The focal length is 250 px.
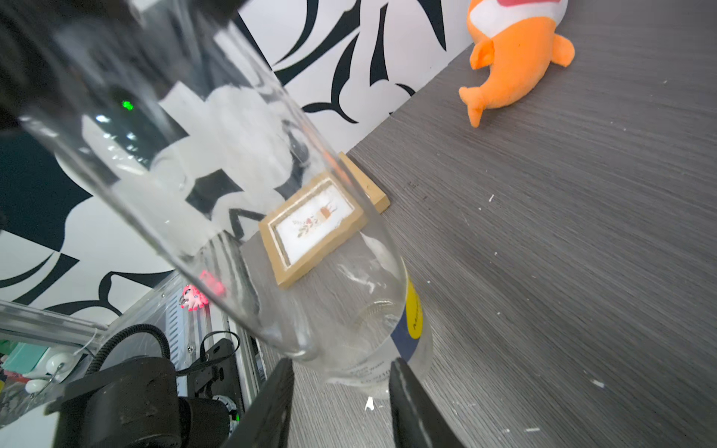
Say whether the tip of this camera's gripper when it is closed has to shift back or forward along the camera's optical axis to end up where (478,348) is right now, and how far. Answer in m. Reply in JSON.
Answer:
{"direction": "forward", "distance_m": 0.127}

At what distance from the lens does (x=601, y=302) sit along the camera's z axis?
203 millimetres

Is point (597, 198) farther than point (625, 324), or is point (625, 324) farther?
point (597, 198)

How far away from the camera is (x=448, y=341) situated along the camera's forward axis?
9.27 inches

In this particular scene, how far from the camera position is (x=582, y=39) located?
0.353 m

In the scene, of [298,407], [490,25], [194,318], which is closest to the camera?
[298,407]

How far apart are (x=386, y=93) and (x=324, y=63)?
0.444 feet

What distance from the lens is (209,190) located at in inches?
2.98

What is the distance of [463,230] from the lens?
0.284 meters

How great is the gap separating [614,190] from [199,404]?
0.455m

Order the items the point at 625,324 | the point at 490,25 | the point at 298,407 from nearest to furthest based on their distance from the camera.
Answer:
the point at 625,324 < the point at 298,407 < the point at 490,25

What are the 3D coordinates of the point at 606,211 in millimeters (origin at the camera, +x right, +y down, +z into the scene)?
(244, -13, 234)

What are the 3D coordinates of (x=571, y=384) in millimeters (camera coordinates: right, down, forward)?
(169, 110, 187)

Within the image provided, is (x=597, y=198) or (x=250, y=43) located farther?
(x=250, y=43)

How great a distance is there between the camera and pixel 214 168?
75 mm

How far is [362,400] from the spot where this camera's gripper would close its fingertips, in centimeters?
18.1

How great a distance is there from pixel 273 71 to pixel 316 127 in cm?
10.8

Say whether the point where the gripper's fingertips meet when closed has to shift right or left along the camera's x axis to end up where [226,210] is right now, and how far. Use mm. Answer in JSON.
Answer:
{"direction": "left", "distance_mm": 39}

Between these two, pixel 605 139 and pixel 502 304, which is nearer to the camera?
pixel 502 304

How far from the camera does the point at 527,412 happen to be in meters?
0.189

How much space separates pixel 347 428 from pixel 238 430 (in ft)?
0.711

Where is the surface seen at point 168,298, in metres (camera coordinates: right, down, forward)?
(-0.317, 0.121, 0.450)

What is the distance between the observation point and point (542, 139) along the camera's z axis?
0.300 metres

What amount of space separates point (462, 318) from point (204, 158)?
9.76 inches

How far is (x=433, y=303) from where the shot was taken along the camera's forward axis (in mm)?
258

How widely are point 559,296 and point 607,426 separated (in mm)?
85

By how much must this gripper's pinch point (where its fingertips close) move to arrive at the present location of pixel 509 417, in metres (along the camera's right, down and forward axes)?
(0.126, 0.087, 0.097)
